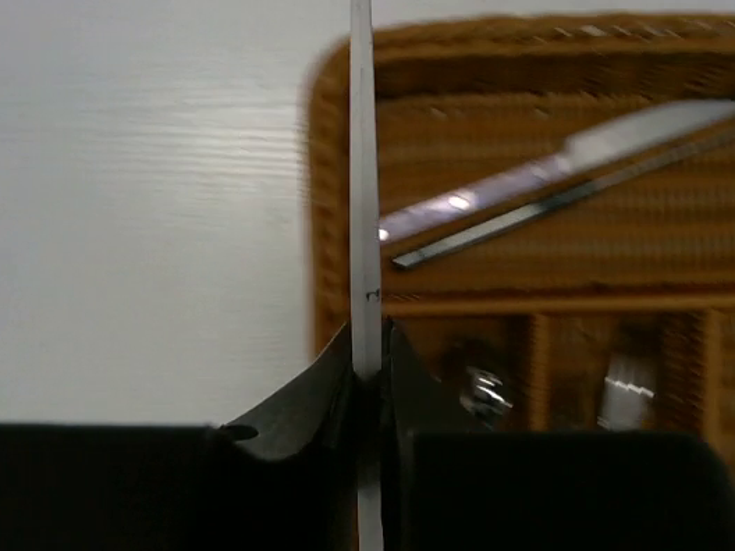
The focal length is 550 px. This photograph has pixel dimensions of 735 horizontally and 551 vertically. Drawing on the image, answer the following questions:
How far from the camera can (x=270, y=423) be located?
8.0 centimetres

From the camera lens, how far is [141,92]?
29.8cm

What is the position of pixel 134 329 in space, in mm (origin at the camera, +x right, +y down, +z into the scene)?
(-130, 30, 311)

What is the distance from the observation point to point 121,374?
1.027 ft

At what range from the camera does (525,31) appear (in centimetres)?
23.6

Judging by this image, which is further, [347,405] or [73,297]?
[73,297]

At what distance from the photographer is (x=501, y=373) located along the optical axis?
28.3 cm

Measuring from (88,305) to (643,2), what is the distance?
35.2cm

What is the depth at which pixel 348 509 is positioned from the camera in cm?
10.8

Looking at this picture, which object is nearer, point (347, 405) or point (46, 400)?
point (347, 405)

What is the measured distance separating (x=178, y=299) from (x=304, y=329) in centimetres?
7.1

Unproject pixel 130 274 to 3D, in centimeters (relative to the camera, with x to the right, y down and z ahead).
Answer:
(-13.1, 0.0, 30.8)

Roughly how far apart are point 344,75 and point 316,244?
7.5 cm

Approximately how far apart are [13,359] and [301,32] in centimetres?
24.2

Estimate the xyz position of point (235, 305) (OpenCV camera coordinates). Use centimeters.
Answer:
(-7.3, 1.7, 30.9)

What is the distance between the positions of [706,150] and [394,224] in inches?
7.02

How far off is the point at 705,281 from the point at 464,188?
0.15 m

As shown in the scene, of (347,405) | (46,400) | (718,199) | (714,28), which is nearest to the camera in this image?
(347,405)

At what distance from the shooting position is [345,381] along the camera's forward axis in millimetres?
102

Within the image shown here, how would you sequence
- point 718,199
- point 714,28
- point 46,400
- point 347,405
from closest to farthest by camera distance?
point 347,405 → point 714,28 → point 718,199 → point 46,400

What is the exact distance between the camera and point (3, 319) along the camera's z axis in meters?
0.31

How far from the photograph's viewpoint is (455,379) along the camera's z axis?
0.29 m

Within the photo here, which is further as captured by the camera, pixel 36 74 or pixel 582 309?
pixel 36 74
